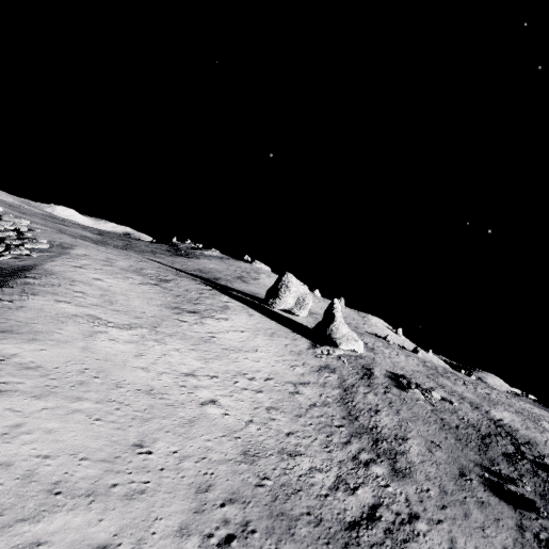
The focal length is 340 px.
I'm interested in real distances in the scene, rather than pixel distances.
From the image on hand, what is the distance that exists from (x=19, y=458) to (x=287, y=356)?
27.3 m

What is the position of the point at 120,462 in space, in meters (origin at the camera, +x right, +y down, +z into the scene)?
(-6.34, 7.80, 13.31)

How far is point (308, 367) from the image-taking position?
3559 centimetres

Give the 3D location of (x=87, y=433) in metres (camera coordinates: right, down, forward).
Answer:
(-8.04, 6.90, 13.91)

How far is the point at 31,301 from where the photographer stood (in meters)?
22.7

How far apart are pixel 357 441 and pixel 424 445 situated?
7.06 m

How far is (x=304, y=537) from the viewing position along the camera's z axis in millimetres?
14127

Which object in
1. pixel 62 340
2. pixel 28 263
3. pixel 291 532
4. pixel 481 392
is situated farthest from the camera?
pixel 481 392

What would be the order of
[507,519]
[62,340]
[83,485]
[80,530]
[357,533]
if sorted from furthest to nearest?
[507,519] > [62,340] > [357,533] > [83,485] > [80,530]

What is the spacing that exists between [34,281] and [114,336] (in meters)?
8.66

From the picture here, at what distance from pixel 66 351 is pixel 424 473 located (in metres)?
25.3

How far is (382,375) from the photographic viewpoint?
40.3 metres

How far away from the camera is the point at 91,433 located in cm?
1402

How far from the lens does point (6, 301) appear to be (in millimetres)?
21252

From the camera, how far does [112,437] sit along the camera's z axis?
14.5m

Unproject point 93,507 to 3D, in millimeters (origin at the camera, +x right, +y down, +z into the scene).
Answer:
(-6069, 7855, 10651)

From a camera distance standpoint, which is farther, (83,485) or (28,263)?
(28,263)

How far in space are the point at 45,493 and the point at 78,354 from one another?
10.1 meters

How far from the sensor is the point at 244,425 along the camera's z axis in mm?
21283

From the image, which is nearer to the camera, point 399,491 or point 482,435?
point 399,491

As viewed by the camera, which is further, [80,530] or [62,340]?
[62,340]

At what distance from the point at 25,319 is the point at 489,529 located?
30677 millimetres

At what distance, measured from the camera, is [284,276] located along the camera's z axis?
5566cm
